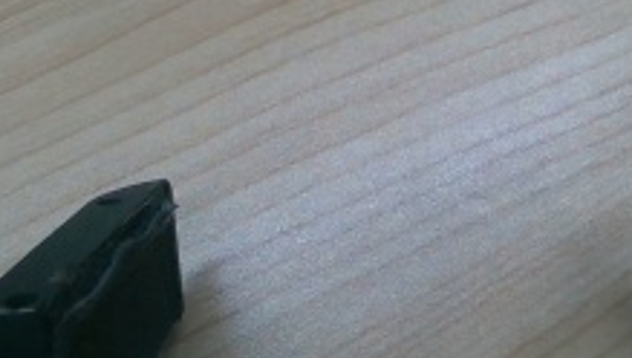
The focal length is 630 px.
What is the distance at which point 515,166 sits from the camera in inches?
4.69

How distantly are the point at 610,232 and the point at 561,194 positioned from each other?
11 millimetres

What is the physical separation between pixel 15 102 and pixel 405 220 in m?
0.08

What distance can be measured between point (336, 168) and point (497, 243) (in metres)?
0.03

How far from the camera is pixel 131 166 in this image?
0.12 meters

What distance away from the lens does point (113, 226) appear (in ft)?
0.26

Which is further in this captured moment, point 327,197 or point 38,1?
point 38,1

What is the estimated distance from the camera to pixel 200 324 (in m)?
0.11

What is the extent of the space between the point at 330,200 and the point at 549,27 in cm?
6.3

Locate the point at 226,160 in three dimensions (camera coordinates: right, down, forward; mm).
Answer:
(-17, -4, 122)

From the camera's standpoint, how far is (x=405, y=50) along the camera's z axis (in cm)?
13.2

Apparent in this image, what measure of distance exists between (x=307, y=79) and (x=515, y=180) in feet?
0.15

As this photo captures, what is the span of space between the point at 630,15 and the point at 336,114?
7.0cm

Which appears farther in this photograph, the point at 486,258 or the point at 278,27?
the point at 278,27

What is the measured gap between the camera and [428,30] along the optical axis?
0.13 meters

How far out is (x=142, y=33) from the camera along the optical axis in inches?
5.39

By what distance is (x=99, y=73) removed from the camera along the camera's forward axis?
133 mm

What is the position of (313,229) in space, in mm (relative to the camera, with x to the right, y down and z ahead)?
(0, 9, 115)

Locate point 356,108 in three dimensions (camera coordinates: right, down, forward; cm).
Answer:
(0.8, -1.4, 12.6)

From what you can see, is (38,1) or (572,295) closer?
(572,295)

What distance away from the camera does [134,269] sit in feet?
0.26
